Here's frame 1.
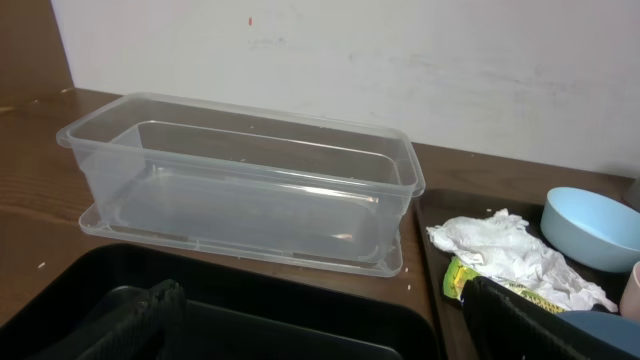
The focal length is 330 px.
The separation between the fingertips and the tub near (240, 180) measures 205 mm.
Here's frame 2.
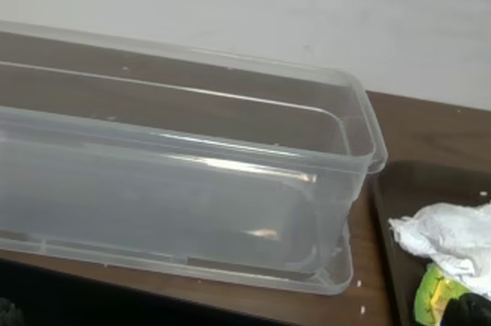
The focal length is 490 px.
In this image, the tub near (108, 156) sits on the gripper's left.
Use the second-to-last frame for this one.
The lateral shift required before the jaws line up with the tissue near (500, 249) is 196 mm right.
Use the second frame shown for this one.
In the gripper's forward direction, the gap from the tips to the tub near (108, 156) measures 186 mm.
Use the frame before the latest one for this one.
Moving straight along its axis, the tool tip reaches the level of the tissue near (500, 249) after 216 mm.
